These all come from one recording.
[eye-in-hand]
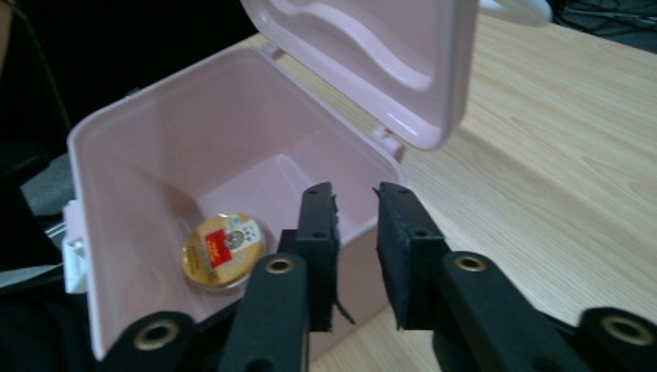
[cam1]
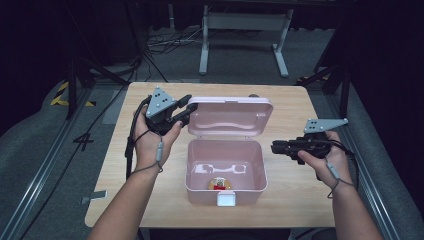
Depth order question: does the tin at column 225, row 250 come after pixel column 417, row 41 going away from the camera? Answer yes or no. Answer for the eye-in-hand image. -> yes
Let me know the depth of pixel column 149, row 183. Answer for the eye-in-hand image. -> 11.6 in
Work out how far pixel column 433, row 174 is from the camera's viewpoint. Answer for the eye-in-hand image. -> 12.7 in
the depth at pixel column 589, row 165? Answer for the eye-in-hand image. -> 11.7 in
